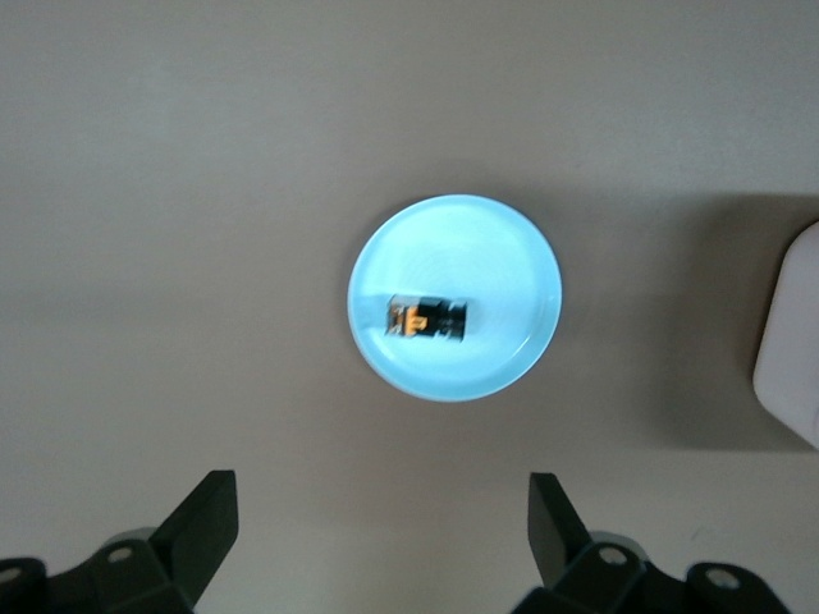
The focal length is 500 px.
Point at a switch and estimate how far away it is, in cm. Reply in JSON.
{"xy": [428, 316], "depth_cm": 41.7}
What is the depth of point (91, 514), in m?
0.500
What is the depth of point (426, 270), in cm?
44.2
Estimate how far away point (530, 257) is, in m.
0.437
